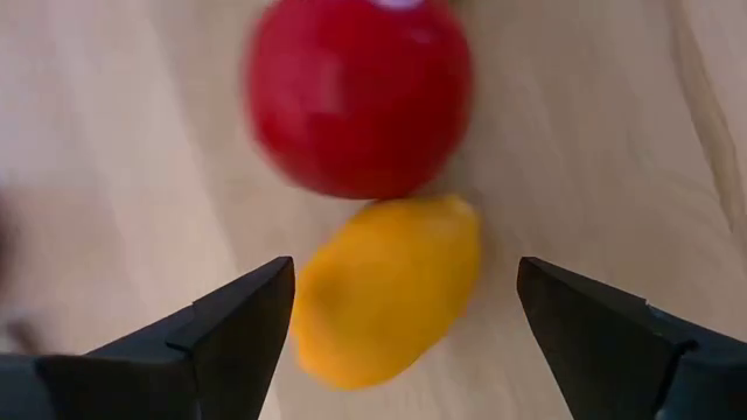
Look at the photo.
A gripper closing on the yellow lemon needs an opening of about 4.3 centimetres.
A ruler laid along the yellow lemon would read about 7.1 centimetres.
